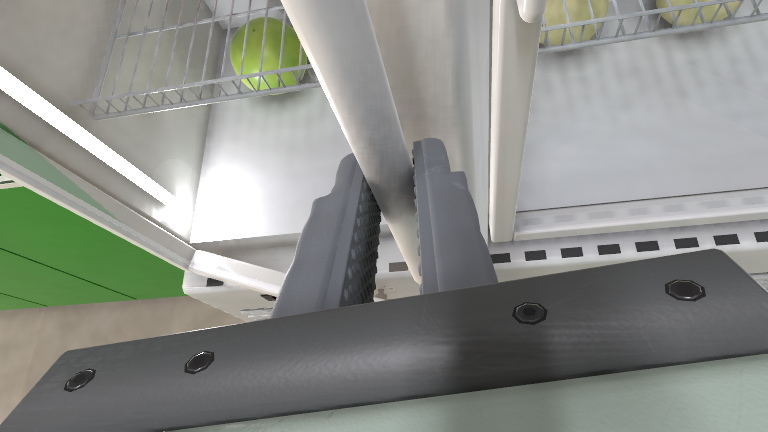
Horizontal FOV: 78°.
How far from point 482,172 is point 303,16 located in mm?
182

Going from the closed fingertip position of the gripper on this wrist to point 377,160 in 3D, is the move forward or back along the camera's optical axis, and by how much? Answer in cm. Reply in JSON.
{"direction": "back", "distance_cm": 4.8}

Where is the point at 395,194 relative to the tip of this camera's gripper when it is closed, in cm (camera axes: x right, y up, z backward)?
(-0.1, -0.9, 2.8)

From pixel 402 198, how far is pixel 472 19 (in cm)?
6.1

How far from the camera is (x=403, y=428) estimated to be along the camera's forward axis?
54mm

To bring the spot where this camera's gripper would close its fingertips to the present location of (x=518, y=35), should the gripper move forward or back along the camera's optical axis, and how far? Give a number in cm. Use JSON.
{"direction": "forward", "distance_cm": 20.7}

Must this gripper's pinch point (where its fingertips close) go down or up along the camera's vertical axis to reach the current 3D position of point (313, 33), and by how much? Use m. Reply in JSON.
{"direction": "up", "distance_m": 0.020}

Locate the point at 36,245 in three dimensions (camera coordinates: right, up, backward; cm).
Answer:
(-71.8, -6.1, -98.4)

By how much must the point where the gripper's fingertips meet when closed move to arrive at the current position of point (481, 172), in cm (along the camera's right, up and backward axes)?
(4.7, 0.7, -6.8)

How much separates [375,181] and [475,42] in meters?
0.060

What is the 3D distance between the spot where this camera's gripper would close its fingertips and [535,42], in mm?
280

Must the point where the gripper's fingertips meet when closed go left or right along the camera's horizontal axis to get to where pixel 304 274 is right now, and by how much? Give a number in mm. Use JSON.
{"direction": "left", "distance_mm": 23}

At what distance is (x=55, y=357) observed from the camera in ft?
4.609

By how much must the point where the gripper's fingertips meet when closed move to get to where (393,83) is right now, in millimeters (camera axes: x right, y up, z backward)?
(-1, 32, 11)

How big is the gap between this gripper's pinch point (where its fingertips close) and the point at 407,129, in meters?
0.026

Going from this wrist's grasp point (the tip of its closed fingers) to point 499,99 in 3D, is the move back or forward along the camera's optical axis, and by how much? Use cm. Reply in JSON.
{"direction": "forward", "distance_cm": 28.4}

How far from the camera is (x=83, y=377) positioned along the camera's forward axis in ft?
0.251

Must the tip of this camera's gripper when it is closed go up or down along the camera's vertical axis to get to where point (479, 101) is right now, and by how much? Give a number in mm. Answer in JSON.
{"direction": "up", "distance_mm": 31}

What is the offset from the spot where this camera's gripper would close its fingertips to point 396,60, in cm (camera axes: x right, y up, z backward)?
(-0.1, 3.7, 2.3)

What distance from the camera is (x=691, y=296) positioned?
6.3cm
